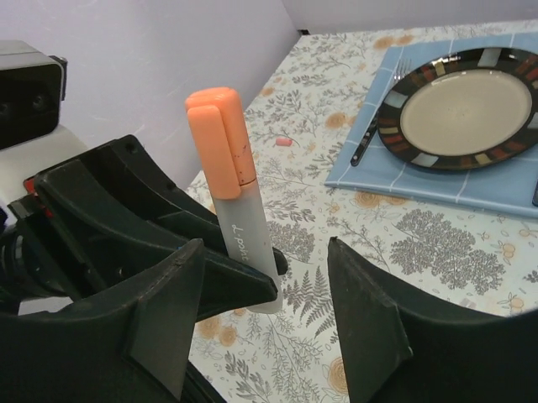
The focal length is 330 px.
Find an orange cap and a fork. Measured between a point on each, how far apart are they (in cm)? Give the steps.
Orange cap: at (217, 125), depth ≈ 12.8 cm
Fork: at (404, 63), depth ≈ 56.9 cm
Gap in the image plane ≈ 33.5 cm
Depth gap = 56.9 - 12.8 = 44.1 cm
Distance = sqrt(gap in the image plane^2 + depth gap^2) = sqrt(33.5^2 + 44.1^2) = 55.4 cm
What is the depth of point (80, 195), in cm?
15.3
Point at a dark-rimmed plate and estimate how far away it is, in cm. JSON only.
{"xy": [479, 123], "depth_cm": 43.8}
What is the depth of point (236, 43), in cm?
73.1
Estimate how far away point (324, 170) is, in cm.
54.2
